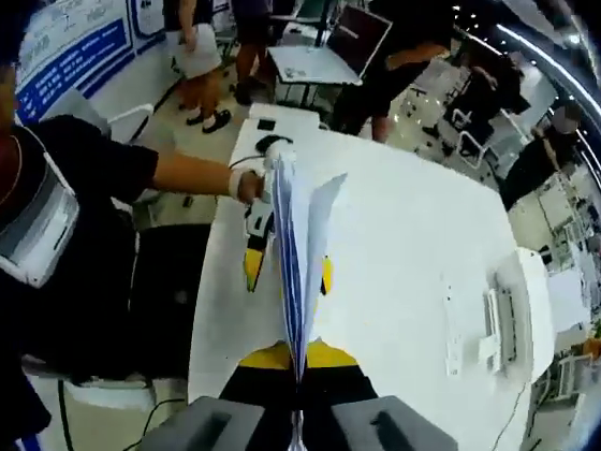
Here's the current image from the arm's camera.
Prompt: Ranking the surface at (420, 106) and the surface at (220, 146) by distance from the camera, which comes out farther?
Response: surface at (420, 106)

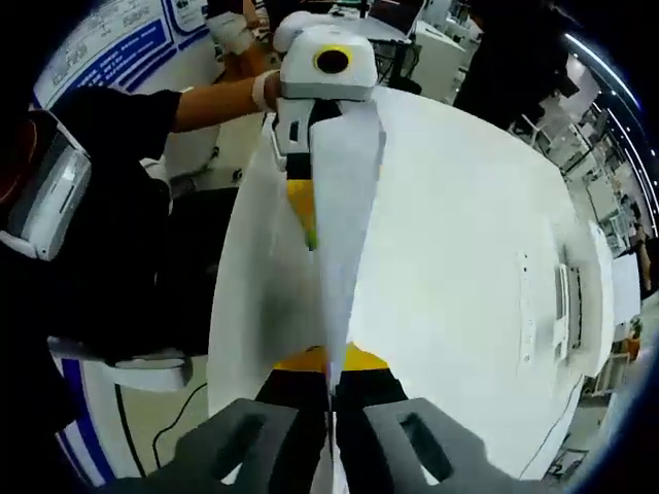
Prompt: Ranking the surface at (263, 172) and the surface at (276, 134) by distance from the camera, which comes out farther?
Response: surface at (263, 172)

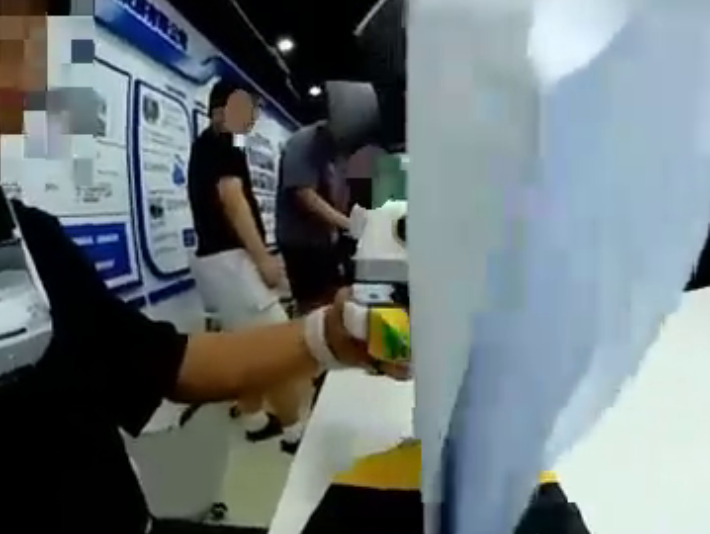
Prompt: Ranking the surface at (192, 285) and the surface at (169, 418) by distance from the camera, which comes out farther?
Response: surface at (192, 285)

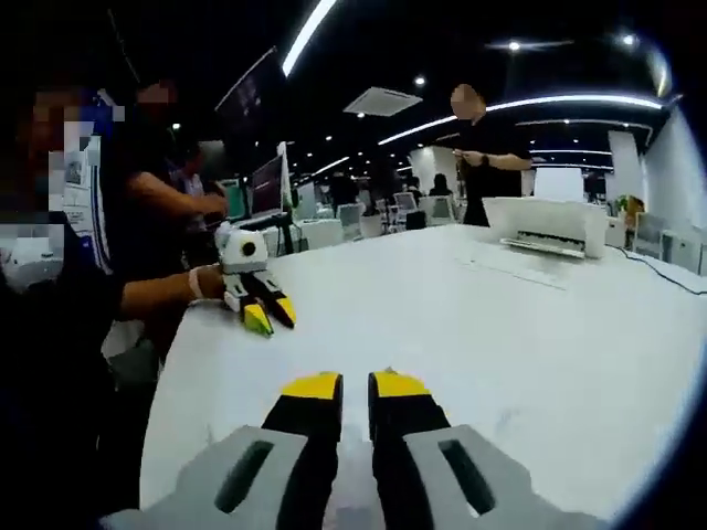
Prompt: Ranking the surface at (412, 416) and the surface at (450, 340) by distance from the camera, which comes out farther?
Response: surface at (450, 340)

